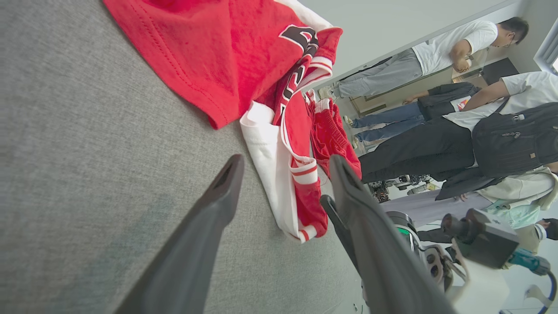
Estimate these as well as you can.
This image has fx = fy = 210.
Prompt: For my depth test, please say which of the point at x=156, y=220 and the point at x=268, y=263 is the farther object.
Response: the point at x=268, y=263

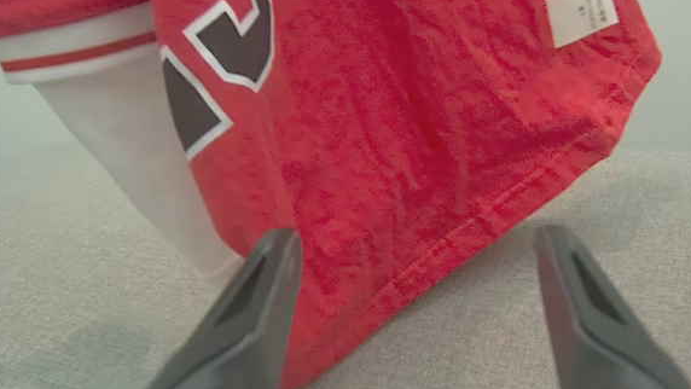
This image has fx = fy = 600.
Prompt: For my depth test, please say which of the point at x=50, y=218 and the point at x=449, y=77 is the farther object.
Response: the point at x=50, y=218

